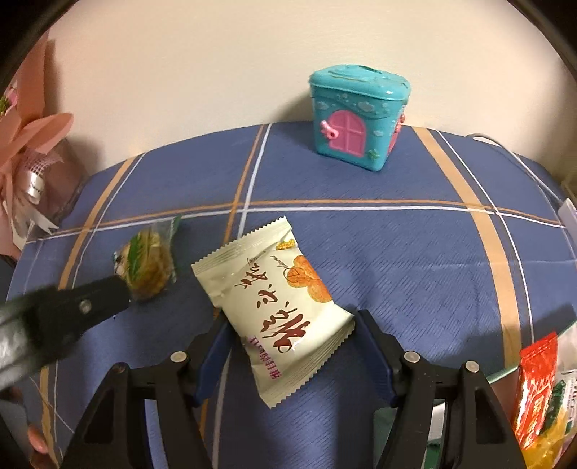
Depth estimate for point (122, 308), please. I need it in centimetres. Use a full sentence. The camera sees point (122, 308) at a depth of 8.3 cm.
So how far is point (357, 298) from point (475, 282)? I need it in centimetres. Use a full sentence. The vector from point (357, 298) to point (475, 282) has a length of 9.3 cm.
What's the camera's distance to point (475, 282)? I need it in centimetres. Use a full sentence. The distance from the camera to point (475, 282) is 11.8 cm.
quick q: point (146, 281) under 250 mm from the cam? yep
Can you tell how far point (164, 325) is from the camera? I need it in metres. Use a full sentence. In camera coordinates, point (164, 325) has a depth of 0.125 m.
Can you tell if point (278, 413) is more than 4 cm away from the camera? yep
